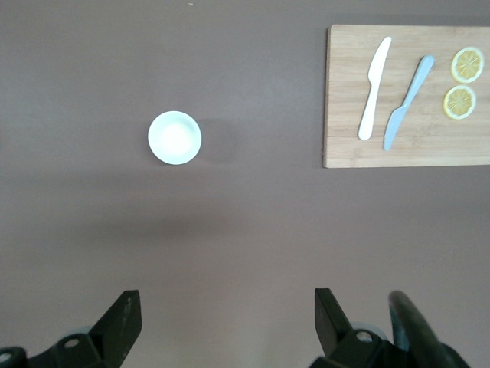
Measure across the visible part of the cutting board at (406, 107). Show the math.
Physical size ~ 23.6 cm
Edge pixels: (406, 26), (406, 165)
Size in the image = 165 - 26 = 139 px
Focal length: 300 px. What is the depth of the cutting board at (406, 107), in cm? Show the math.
Distance = focal length * physical size / size in the image = 300 * 23.6 / 139 = 50.9 cm
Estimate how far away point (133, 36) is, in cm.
47.4
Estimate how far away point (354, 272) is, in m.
0.580
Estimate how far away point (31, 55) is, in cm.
46.7
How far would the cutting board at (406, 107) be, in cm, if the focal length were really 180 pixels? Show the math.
Distance = focal length * physical size / size in the image = 180 * 23.6 / 139 = 30.6 cm
